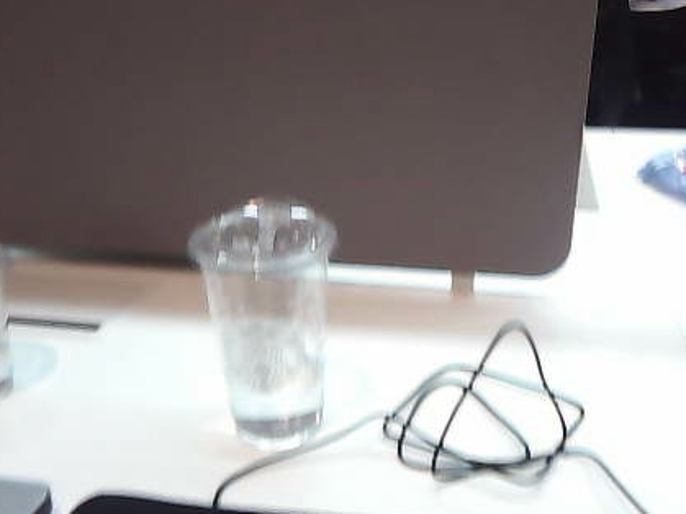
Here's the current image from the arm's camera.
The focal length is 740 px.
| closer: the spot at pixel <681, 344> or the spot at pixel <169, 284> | The spot at pixel <681, 344>. |
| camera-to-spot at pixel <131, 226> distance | 78.8 cm. |
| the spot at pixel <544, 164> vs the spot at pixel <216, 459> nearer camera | The spot at pixel <216, 459>. |
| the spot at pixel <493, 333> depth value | 65.6 cm. |
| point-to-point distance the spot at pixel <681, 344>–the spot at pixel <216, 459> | 39.9 cm. |
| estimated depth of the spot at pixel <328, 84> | 67.0 cm. |
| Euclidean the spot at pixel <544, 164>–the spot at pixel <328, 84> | 20.4 cm. |
